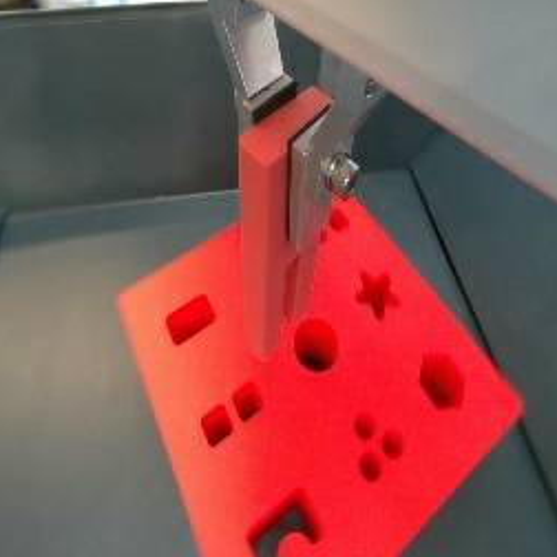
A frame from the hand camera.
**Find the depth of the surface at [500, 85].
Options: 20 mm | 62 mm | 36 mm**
62 mm

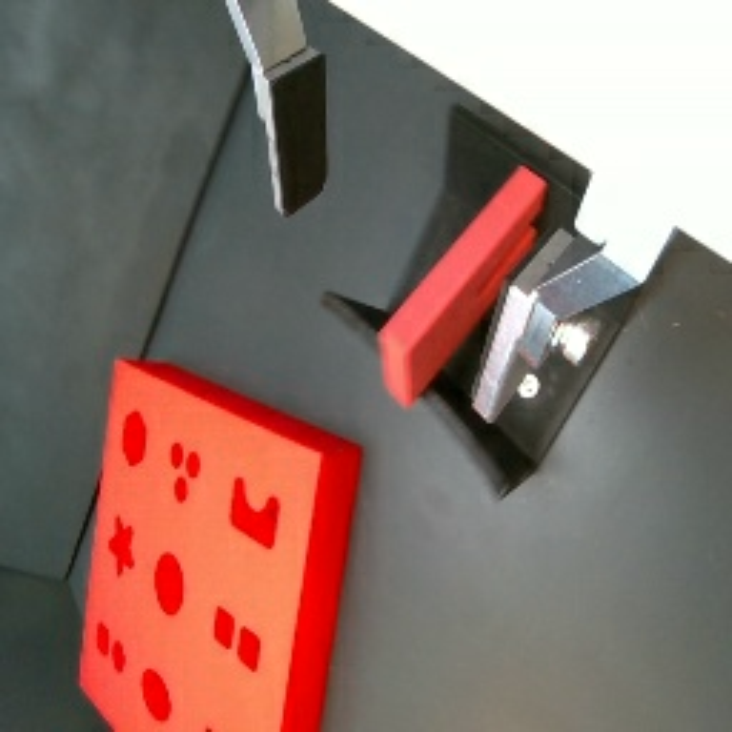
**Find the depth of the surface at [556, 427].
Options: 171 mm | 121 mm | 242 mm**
242 mm

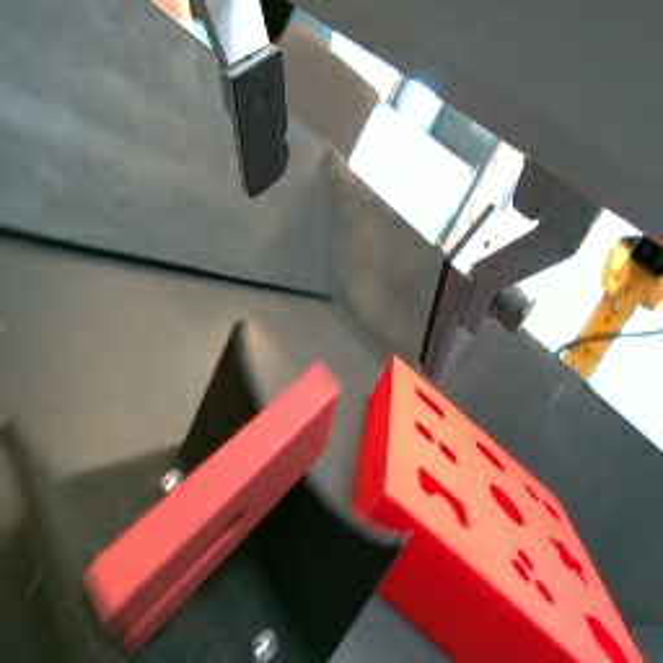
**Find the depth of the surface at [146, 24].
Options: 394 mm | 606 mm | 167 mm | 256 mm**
394 mm

